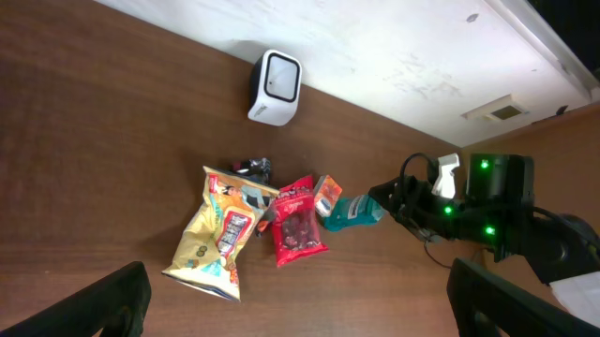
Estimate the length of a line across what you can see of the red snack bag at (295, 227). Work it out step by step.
Physical span ~ 13.0 cm
Endpoints: (286, 186), (302, 257)
Apparent span = sqrt((302 - 286)**2 + (257 - 186)**2) = 73 px
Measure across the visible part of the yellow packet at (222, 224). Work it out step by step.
Physical span ~ 17.3 cm
Endpoints: (199, 289), (240, 177)
Apparent span = sqrt((240 - 199)**2 + (289 - 177)**2) = 119 px
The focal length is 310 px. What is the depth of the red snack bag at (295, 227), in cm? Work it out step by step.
Distance = focal length * physical span / apparent span = 310 * 13.0 / 73 = 55.2 cm
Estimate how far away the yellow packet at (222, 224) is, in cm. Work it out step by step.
Distance = focal length * physical span / apparent span = 310 * 17.3 / 119 = 45.1 cm
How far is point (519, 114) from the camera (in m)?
0.888
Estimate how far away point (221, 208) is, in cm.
47.1
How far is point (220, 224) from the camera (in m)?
0.473
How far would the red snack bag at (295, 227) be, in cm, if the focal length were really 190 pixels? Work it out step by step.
Distance = focal length * physical span / apparent span = 190 * 13.0 / 73 = 33.8 cm
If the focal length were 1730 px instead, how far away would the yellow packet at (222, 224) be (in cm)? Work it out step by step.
Distance = focal length * physical span / apparent span = 1730 * 17.3 / 119 = 251.5 cm
